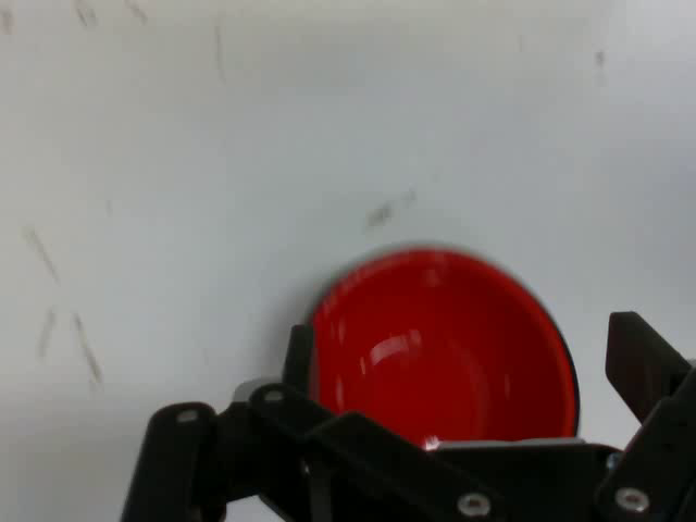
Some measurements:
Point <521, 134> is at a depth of 49.1 cm.
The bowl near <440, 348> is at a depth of 42.0 cm.
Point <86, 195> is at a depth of 44.0 cm.
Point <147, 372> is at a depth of 40.6 cm.
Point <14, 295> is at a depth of 41.5 cm.
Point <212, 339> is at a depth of 41.7 cm.
